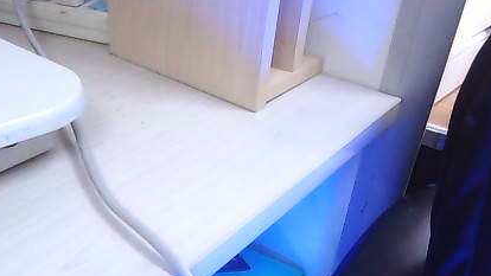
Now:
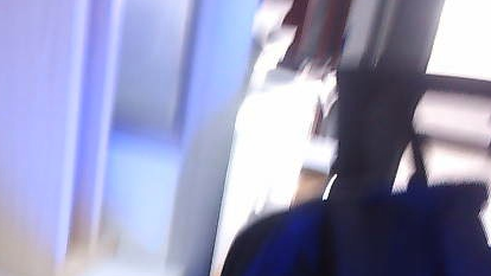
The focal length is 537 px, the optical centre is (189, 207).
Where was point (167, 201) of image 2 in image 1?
[392, 6]
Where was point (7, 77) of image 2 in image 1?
out of view
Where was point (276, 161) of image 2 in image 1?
out of view
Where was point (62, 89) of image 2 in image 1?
out of view
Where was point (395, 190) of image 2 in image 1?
out of view
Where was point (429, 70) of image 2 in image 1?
out of view
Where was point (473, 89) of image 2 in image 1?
out of view
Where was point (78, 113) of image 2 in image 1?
out of view
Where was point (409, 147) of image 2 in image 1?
out of view
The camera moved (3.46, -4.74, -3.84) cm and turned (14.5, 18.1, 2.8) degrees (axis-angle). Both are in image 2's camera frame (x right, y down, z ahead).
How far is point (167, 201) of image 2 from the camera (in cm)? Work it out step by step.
Same point in image 1: (392, 6)
Lens distortion: small
With the camera's turn undone = (392, 6) rotated by (-14.5, -18.1, -2.8) degrees = (201, 154)
Parallax in y = 154 - 201 = -47 px
Pixels from centre = 154 - 207 = -53 px
Depth = (focal length * move down - pixels from centre * move ahead) / parallax = (537 * (-4.74) - (-53) * (-3.84)) / (-47) = (-2545.38 - 203.52) / (-47) = -2748.9 / (-47) = 58.5 cm
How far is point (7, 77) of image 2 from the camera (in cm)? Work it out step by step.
Same point in image 1: out of view, so can't triangulate
Depth by eye ≈ 49.6 cm
